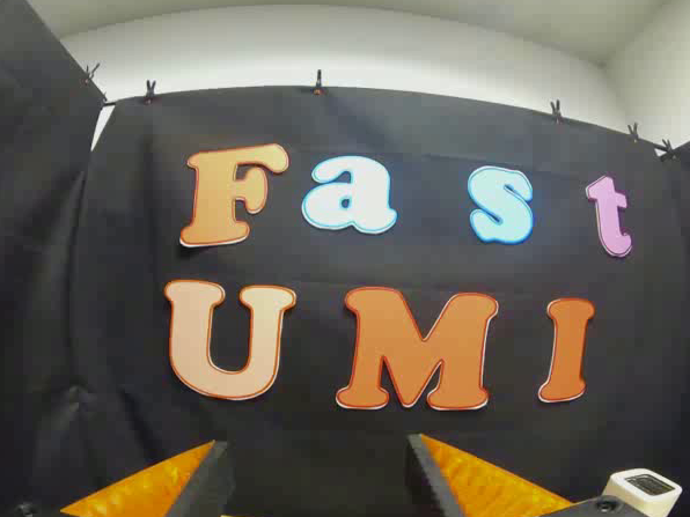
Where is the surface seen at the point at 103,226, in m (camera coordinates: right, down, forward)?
(-0.610, -0.103, 0.796)

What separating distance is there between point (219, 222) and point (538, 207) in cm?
83.1

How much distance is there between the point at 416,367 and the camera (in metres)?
0.771

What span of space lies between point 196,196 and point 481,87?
6.074 ft

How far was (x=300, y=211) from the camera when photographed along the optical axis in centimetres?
87.9

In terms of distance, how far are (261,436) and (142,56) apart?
2.529 meters

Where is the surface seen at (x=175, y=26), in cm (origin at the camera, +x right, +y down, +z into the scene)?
(-112.7, -190.1, 191.7)

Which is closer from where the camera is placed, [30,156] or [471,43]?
[30,156]

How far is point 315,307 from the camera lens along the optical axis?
81.1cm

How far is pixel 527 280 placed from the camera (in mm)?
829

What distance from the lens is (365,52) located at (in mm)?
1898

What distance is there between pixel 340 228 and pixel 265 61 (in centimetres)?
160.3

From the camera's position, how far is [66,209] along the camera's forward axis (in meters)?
0.716

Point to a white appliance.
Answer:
(644, 494)

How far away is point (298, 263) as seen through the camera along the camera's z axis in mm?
841

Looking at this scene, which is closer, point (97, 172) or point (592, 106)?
point (97, 172)

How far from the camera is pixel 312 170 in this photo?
2.999 ft

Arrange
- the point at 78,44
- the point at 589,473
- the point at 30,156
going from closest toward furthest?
the point at 30,156 → the point at 589,473 → the point at 78,44
